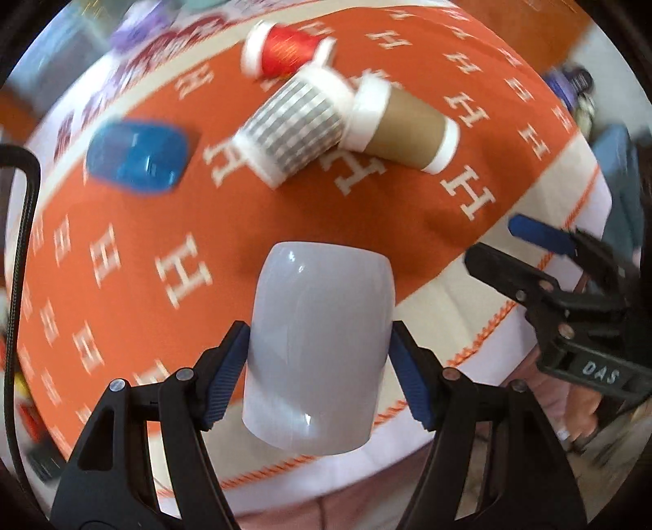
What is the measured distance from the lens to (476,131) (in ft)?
0.72

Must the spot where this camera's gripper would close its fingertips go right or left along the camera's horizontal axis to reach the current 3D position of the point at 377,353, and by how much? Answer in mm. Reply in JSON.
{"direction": "right", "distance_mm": 24}

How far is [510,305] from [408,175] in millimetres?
162

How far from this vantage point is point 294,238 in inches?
7.83

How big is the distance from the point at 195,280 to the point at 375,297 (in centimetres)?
15.8

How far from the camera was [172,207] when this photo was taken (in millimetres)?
203

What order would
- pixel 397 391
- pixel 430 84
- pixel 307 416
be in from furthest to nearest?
pixel 430 84, pixel 397 391, pixel 307 416

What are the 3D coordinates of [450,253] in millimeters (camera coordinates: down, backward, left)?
(-2, -197, -113)

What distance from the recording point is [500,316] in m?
0.19

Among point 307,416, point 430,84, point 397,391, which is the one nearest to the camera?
point 307,416

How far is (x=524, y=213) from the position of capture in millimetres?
204

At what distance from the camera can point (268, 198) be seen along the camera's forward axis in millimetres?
204

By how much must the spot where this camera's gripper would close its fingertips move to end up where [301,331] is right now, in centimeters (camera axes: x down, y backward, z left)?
(-0.6, 3.8, 0.7)

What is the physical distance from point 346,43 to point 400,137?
0.684ft

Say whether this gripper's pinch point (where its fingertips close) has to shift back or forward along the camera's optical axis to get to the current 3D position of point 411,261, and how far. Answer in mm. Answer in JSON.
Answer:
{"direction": "forward", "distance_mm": 66}

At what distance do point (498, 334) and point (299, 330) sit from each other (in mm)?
205

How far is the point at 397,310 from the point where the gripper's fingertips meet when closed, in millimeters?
87

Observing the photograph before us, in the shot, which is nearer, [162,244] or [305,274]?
[305,274]

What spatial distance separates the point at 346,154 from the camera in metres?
0.21

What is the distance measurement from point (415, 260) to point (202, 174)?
0.21m

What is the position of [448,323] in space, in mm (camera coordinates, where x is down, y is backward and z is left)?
(57, -188, -109)

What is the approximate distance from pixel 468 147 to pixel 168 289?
1.073ft

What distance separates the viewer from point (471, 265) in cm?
11.6

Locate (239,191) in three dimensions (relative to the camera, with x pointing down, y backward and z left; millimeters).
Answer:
(-57, -205, 71)

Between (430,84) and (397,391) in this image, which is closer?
(397,391)

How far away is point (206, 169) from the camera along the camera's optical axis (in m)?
0.21

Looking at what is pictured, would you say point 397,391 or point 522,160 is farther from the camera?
point 522,160
